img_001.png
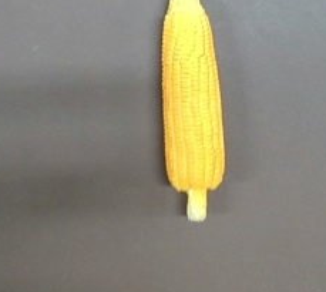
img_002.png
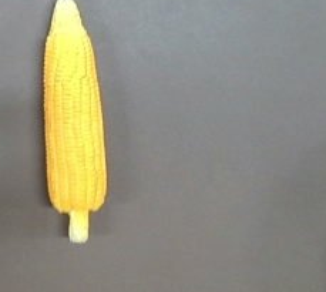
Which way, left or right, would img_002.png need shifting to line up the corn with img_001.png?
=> right
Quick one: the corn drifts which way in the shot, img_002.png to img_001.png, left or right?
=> right
